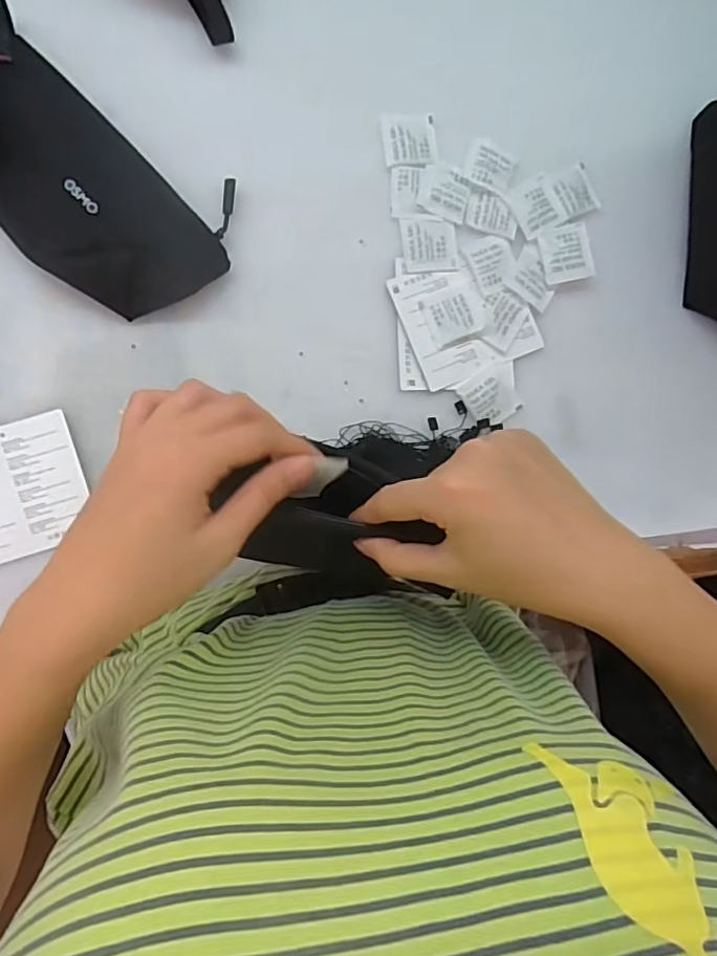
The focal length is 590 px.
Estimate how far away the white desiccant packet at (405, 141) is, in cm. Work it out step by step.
Edge pixels: (381, 141), (436, 141)
Real size: about 4.1 cm
Size in pixels = 436 - 381 = 55 px
Distance from the camera = focal length * real size / size in pixels = 590 * 4.1 / 55 = 44.0 cm
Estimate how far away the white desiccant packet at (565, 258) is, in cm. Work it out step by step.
Edge pixels: (559, 225), (573, 282)
Real size: about 4.5 cm
Size in pixels = sqrt((573 - 559)^2 + (282 - 225)^2) = 59 px
Distance from the camera = focal length * real size / size in pixels = 590 * 4.5 / 59 = 45.0 cm
